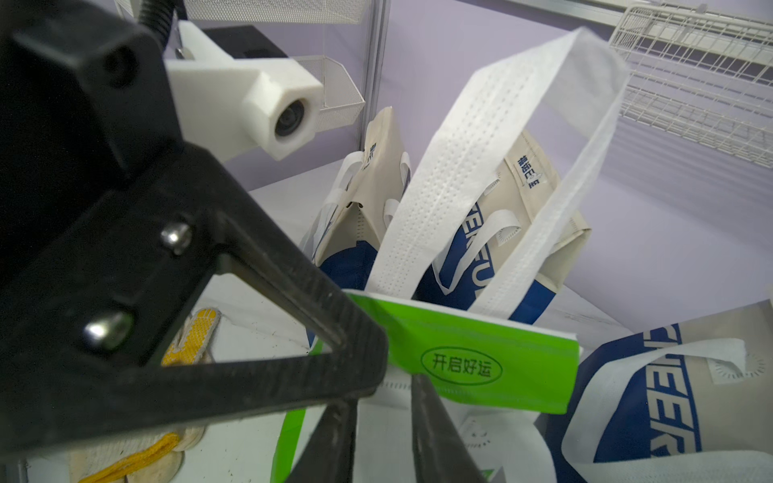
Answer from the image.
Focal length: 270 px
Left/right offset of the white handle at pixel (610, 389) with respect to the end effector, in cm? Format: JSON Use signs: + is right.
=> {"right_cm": 21.3}
